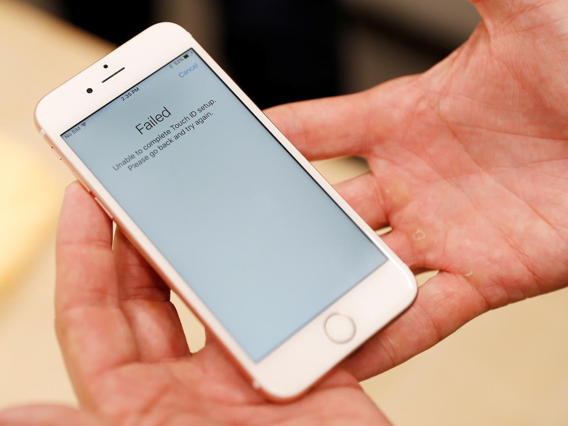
How far is the white iphone at [226, 210] from me, looking through this camera?
29cm
How far is the point at [312, 338] from me, looking through this camera?
27cm
From the viewpoint of this shot, is the point at [36, 65] under 90cm away?
Yep
